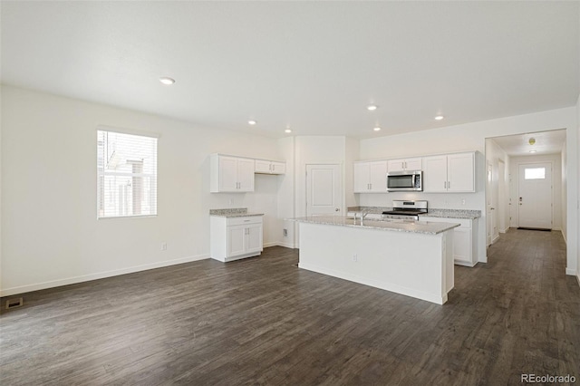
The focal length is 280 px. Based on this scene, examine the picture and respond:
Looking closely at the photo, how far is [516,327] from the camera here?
2805 mm

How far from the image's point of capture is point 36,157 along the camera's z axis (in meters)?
3.88

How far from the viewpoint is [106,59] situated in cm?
292

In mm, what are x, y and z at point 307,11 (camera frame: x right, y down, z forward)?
(133, -1370, 2137)

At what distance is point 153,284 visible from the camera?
163 inches

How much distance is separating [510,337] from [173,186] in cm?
520

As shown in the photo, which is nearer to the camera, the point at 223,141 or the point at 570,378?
the point at 570,378

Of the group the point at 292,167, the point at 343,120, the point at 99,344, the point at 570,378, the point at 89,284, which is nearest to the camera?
the point at 570,378

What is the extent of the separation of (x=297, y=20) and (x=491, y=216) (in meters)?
7.14

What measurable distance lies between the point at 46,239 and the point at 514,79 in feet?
21.0

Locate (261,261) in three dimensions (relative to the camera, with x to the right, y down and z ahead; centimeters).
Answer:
(-56, 134, 554)

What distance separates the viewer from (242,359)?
2.29m

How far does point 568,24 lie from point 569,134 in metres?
3.21

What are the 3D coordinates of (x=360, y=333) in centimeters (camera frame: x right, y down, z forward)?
(67, 134, 269)

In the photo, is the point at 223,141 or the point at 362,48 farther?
the point at 223,141

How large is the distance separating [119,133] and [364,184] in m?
5.16

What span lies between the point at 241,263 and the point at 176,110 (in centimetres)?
296

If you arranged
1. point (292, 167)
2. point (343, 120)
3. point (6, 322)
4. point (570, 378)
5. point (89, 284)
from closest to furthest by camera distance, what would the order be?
1. point (570, 378)
2. point (6, 322)
3. point (89, 284)
4. point (343, 120)
5. point (292, 167)

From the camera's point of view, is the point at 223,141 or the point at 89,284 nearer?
the point at 89,284

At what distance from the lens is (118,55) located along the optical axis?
2.84 metres

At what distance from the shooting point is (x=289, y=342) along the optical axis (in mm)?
2543

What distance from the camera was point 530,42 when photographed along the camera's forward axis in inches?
100.0

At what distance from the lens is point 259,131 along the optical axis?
6.38 meters
